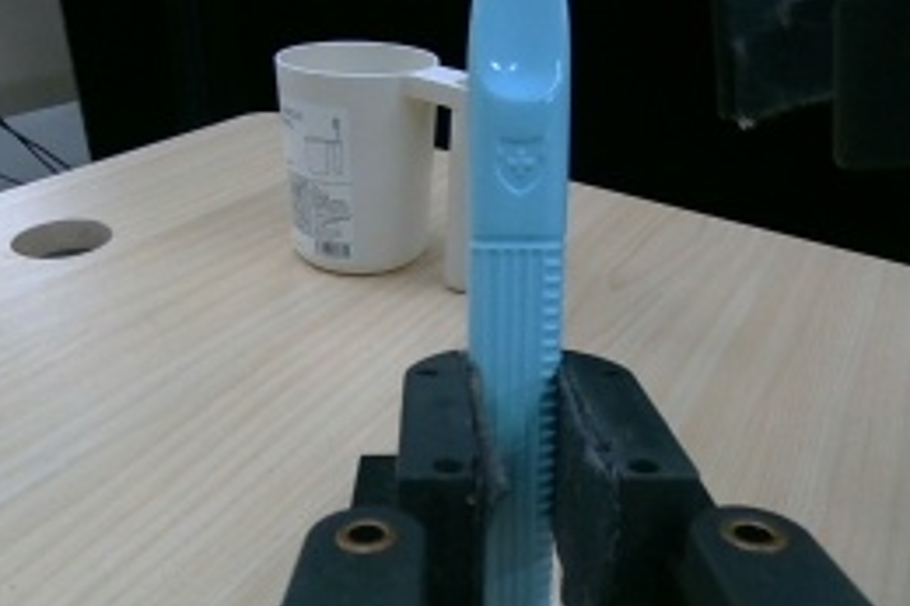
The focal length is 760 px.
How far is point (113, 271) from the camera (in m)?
0.36
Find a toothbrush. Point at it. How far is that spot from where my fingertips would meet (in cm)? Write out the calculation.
Where the fingertips would meet: pixel (516, 411), depth ≈ 11.4 cm
Toothbrush: pixel (516, 257), depth ≈ 8.2 cm
Forward = object depth − fingertip depth = 8.2 − 11.4 = -3.2 cm
Right of the fingertips ≈ -0.3 cm
Down from the fingertips ≈ -1.9 cm
Straight-line distance = √(forward² + right² + down²) = √((-3.2)² + (-0.3)² + (-1.9)²) = 3.7 cm
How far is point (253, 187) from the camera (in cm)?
46.6
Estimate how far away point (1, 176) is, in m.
1.57
